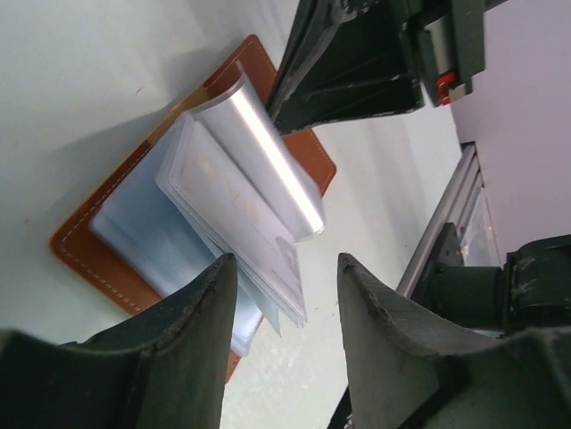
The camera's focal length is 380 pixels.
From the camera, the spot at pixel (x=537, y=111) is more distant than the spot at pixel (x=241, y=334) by 37.1 centimetres.
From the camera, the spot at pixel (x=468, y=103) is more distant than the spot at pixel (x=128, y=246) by 43.6 centimetres.
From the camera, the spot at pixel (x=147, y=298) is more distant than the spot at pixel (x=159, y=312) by 6.9 centimetres.
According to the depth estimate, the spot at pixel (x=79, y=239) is 14.0 centimetres from the camera.
